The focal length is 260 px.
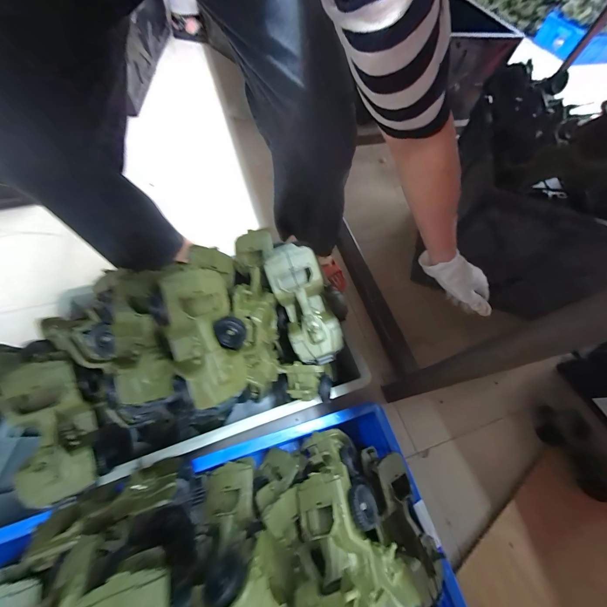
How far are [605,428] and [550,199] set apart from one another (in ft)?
1.935

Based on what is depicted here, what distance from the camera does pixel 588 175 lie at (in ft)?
1.533

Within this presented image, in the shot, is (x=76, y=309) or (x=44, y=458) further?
(x=76, y=309)

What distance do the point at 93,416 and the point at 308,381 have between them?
317 mm

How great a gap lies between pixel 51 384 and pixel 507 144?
0.911m

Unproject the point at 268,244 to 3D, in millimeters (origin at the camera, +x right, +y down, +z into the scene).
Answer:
(-58, -97, 425)

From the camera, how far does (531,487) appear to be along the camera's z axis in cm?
54.3

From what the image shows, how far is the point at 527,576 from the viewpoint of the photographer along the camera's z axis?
0.485 meters

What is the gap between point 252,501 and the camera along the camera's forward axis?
1.170 ft

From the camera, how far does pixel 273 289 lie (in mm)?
389

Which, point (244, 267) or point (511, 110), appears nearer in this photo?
point (244, 267)

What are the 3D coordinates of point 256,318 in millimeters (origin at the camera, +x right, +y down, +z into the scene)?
(-62, 19, 336)

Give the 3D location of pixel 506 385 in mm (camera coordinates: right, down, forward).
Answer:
(532, 216, 671)

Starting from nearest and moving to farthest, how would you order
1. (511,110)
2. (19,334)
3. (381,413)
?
(381,413), (511,110), (19,334)

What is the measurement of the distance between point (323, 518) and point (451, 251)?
43.8cm

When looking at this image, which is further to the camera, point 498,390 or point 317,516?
point 498,390

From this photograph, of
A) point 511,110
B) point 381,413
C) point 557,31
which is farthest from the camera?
point 557,31

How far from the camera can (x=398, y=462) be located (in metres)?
0.424

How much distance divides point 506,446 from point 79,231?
995 mm

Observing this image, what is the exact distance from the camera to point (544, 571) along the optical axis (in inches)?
19.23

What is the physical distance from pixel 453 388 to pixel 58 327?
0.820 meters

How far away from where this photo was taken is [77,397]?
1.145 ft

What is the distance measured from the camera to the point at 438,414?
63.0cm
